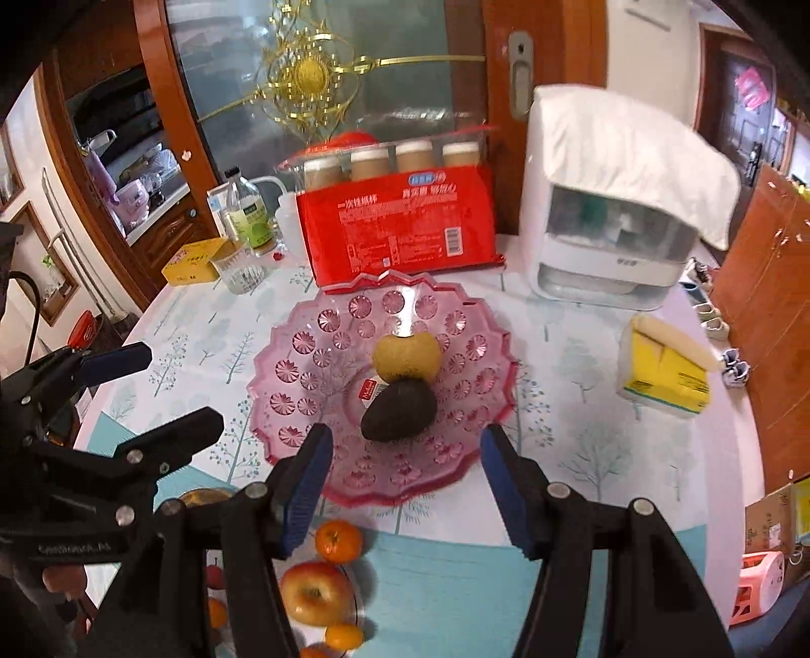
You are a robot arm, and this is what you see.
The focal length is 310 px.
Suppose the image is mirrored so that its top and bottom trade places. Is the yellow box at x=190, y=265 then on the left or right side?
left
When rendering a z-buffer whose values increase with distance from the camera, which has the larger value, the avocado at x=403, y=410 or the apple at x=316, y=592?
the avocado
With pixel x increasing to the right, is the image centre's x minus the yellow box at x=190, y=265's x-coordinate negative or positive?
positive
